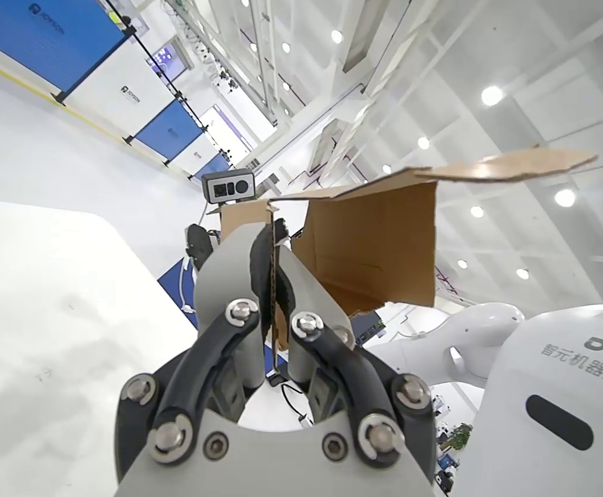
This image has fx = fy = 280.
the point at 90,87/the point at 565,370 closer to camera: the point at 565,370
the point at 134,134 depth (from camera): 13 ft
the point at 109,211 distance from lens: 7 ft
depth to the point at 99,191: 7 ft
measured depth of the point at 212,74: 22 ft
